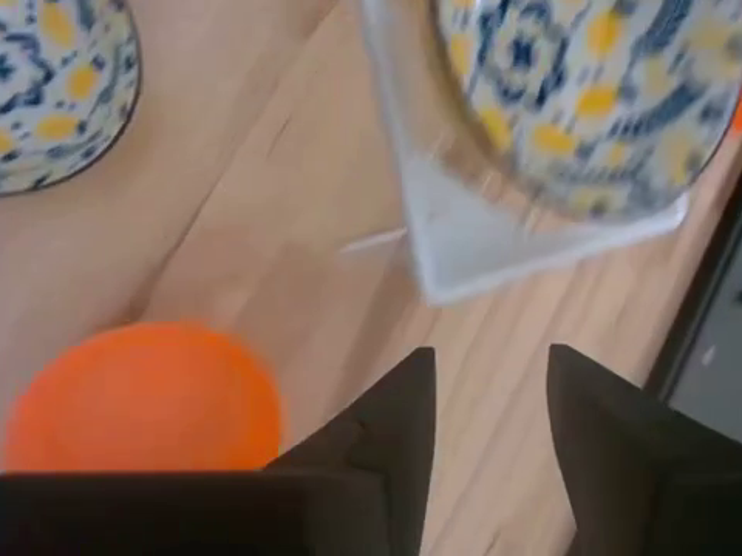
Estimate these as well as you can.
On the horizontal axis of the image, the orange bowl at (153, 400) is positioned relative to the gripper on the left.
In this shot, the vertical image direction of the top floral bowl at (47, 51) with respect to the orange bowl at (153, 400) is up.
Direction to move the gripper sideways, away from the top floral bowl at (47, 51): right.
